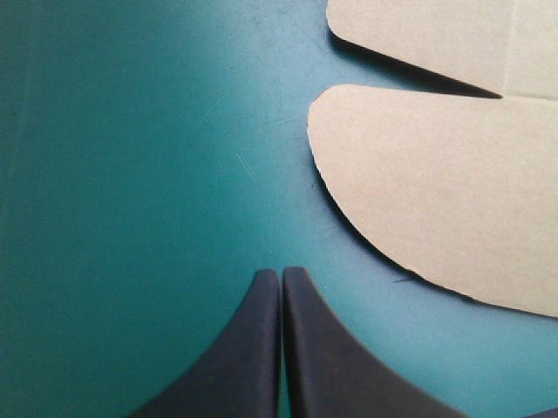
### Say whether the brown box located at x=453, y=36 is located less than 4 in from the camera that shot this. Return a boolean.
False

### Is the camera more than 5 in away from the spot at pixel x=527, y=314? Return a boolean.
True

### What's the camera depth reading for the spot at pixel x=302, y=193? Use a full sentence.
The camera sees the spot at pixel x=302, y=193 at a depth of 8.4 in.

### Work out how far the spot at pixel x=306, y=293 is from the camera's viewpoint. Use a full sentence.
The depth at the spot at pixel x=306, y=293 is 3.9 in.

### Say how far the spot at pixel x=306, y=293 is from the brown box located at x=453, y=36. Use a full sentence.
The spot at pixel x=306, y=293 and the brown box located at x=453, y=36 sit about 7.1 in from each other.

